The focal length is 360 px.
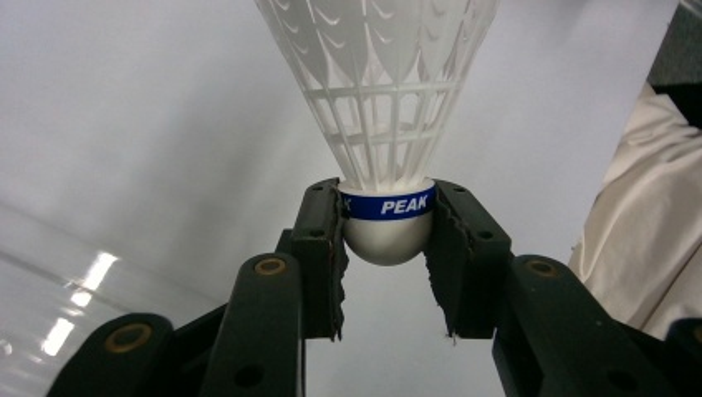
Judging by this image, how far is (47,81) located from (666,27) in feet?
1.47

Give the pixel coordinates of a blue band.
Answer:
(388, 205)

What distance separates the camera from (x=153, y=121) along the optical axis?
0.22 meters

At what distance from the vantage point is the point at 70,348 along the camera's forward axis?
211 mm

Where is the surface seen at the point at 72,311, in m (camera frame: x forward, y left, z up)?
(0.212, 0.166, -0.067)

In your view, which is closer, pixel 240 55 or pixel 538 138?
pixel 240 55

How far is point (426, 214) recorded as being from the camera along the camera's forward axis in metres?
0.08

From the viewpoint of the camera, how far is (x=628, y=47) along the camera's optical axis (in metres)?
0.28

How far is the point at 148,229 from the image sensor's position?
0.724ft

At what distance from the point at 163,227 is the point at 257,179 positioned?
6.5cm

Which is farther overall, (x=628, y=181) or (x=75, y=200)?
(x=628, y=181)

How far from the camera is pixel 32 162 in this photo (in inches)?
8.33

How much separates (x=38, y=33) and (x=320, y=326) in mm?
261

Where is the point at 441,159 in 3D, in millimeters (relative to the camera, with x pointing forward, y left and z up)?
(253, -63, 28)

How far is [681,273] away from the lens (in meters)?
0.28

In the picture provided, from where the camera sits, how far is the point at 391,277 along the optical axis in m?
0.24

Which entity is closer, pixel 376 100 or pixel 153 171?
pixel 376 100

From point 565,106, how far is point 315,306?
27.6 cm
